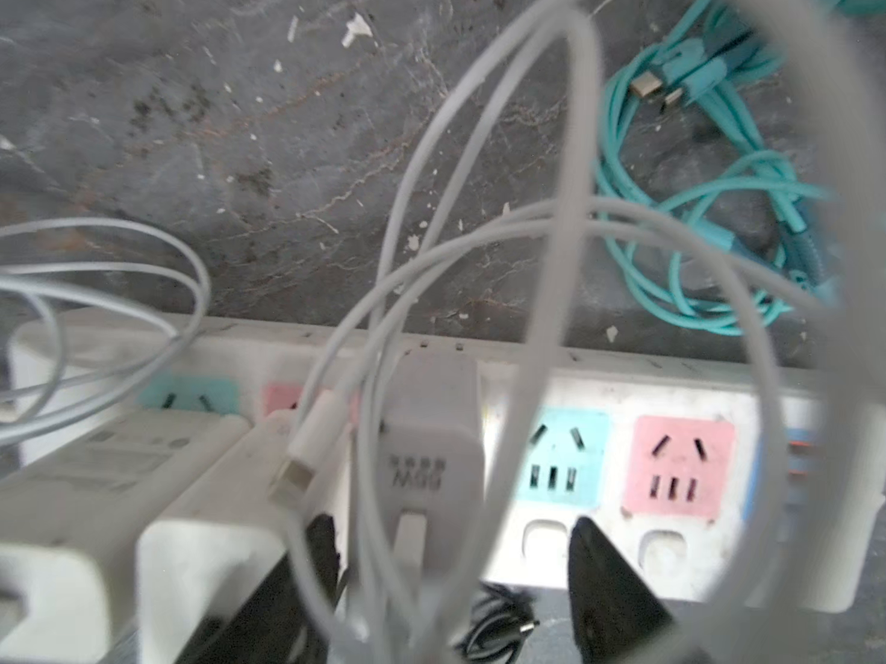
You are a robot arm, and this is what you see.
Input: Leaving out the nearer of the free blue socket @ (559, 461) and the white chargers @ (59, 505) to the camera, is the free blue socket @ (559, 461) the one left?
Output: yes
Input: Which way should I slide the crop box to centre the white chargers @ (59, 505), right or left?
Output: left
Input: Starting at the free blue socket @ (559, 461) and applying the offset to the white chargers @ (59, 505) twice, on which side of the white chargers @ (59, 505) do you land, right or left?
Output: left
